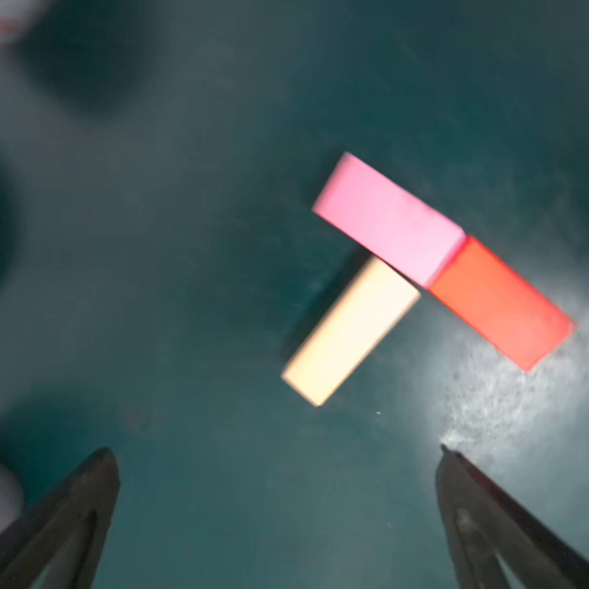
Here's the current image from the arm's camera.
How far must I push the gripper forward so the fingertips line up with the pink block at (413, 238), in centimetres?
7.5 cm

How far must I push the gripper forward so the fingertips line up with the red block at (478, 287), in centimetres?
6.6 cm

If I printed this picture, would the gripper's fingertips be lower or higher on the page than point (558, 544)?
higher

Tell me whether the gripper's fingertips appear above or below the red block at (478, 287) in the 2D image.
below

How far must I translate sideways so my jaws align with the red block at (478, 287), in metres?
0.088 m right

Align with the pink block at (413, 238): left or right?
right

